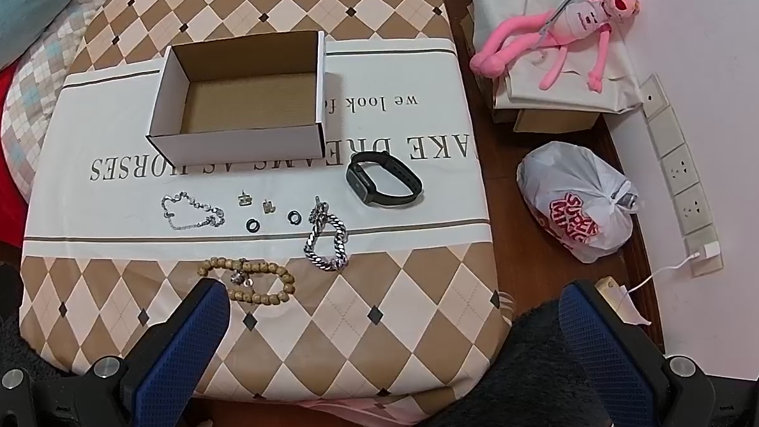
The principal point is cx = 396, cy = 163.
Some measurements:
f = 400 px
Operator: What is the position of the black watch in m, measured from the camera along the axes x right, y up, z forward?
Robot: [-0.033, -0.013, 0.378]
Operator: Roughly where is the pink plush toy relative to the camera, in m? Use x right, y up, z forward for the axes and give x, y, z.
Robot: [0.467, 0.366, 0.712]
